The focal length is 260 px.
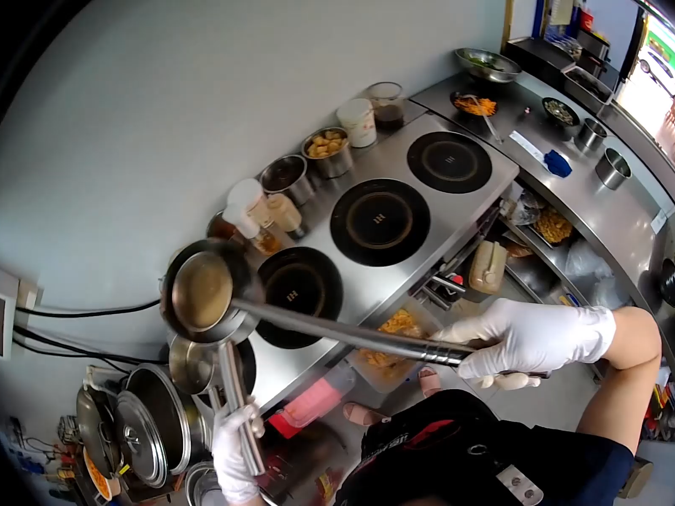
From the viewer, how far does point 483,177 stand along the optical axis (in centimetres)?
70.2

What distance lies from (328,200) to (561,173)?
2.831 feet

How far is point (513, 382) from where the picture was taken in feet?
0.506

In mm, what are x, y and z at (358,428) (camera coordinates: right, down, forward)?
(93, 941, 1161)

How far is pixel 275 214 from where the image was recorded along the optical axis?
0.632 m

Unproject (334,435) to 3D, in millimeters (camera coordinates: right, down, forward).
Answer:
(-35, 937, 1098)

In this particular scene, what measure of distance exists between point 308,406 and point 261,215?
2.180 feet

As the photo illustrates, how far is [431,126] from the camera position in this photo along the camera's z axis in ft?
2.865

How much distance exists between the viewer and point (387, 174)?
804mm

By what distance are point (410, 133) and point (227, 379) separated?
0.935 m

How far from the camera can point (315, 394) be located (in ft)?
2.641

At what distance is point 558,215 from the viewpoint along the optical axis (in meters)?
0.727

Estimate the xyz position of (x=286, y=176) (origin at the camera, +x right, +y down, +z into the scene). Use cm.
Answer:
(-16.5, -24.6, 79.8)

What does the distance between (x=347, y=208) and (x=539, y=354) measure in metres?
0.683

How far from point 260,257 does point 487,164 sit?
0.780 m

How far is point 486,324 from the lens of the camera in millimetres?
173

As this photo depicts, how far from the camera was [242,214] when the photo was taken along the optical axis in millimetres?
634

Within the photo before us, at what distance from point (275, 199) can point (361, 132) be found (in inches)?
15.02
